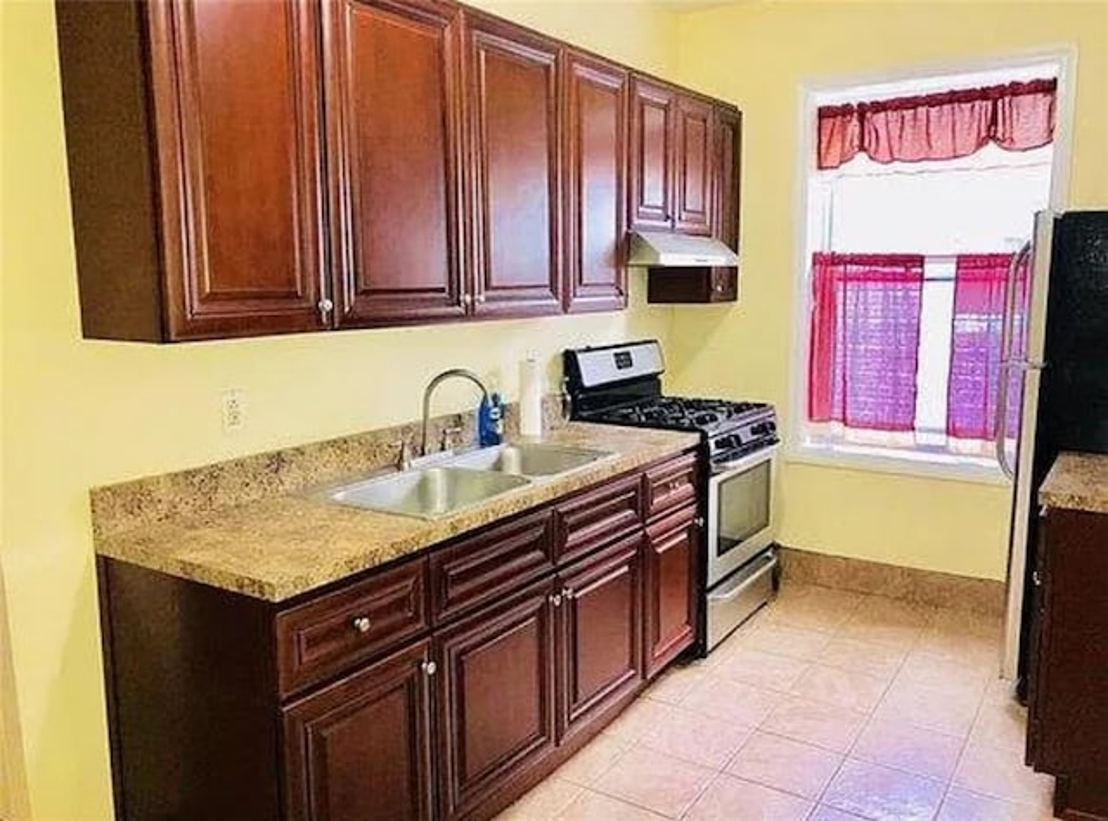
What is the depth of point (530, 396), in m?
3.398
